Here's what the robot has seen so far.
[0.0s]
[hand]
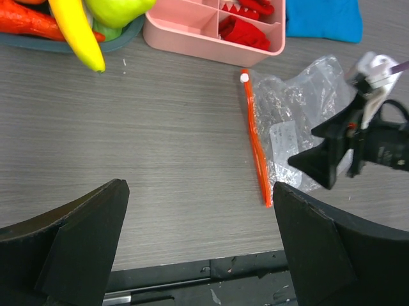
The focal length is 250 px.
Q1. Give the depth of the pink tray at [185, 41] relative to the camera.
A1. approx. 38.6 cm

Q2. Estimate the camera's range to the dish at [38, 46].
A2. approx. 29.9 cm

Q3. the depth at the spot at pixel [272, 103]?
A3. approx. 50.5 cm

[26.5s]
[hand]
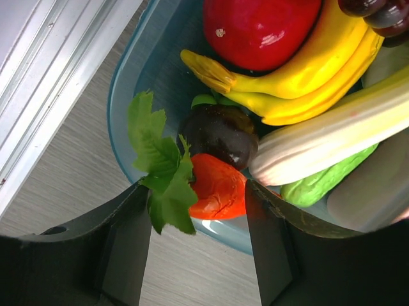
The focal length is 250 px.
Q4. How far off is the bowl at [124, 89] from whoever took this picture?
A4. approx. 14.1 cm

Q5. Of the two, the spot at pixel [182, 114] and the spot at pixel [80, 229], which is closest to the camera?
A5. the spot at pixel [80, 229]

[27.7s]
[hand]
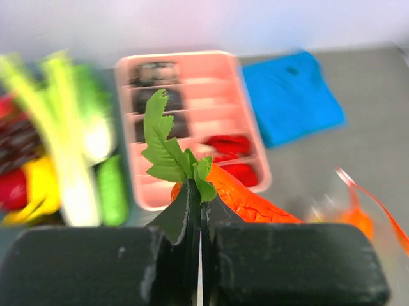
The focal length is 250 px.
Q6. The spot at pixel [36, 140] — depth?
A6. approx. 37.4 cm

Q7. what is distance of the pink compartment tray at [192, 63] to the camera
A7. approx. 53.5 cm

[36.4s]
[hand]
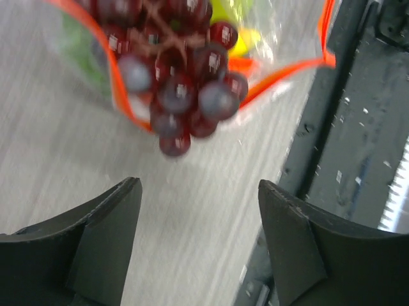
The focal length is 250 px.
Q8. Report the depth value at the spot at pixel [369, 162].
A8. approx. 30.4 cm

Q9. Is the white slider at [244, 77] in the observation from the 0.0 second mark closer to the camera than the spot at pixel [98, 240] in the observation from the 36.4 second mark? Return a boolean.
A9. false

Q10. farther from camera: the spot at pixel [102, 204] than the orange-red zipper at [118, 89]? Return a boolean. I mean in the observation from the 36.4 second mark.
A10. false

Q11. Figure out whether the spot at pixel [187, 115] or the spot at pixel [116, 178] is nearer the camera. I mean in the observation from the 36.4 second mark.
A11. the spot at pixel [187, 115]

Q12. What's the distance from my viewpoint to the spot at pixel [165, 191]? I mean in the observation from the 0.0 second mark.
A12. approx. 42.0 cm

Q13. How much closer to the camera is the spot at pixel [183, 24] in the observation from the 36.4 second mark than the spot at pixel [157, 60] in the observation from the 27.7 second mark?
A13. 37.3 cm

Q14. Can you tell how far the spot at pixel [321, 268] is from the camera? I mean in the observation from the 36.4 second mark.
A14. approx. 7.2 cm

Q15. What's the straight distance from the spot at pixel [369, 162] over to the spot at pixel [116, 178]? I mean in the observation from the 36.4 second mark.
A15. approx. 29.6 cm

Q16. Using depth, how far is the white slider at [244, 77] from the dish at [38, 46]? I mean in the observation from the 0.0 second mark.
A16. approx. 31.4 cm

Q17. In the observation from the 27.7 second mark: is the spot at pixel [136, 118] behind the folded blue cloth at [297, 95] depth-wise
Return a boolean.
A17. false

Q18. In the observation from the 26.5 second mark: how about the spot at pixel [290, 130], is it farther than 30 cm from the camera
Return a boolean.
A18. false

